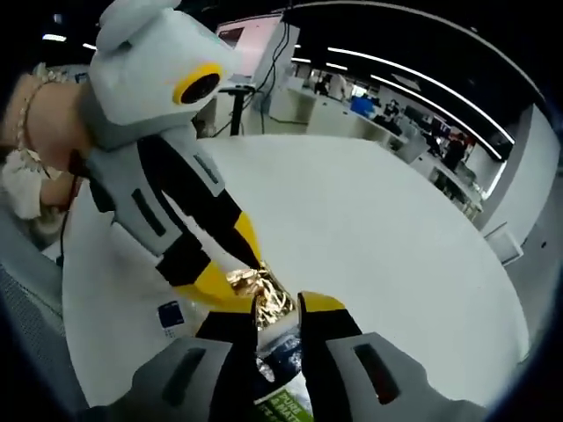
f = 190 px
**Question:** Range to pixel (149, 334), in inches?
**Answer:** 4.1 in

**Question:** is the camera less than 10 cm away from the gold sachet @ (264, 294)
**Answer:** No

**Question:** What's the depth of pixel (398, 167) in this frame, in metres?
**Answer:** 0.652 m

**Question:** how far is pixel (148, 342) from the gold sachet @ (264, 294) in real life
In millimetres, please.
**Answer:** 123 mm

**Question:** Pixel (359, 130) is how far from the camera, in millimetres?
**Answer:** 2190 mm

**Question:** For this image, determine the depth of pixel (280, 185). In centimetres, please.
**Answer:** 31.8 cm

